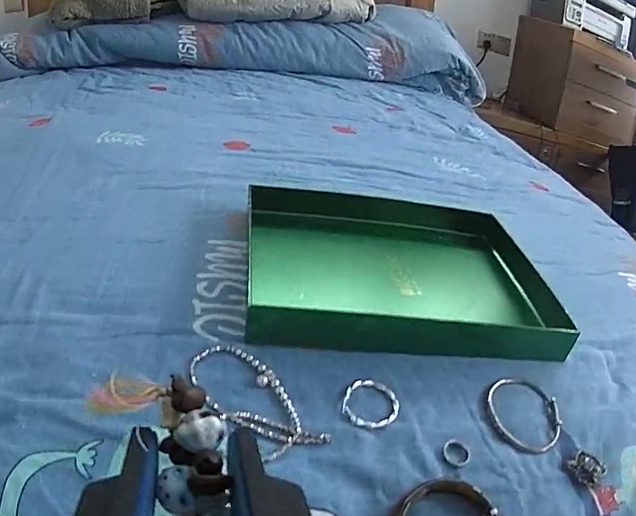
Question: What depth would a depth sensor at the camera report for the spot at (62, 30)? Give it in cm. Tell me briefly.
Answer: Maybe 112.2 centimeters.

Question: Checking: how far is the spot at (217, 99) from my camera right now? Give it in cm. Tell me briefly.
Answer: I'd say 96.7 centimeters.

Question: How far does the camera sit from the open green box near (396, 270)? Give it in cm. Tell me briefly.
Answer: It's 47.7 centimeters away.

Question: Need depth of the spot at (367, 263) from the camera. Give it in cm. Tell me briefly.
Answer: Estimated at 47.8 centimeters.

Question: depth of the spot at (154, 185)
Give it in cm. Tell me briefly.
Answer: That's 56.1 centimeters.

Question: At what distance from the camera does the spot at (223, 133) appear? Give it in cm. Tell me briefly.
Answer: Roughly 76.4 centimeters.

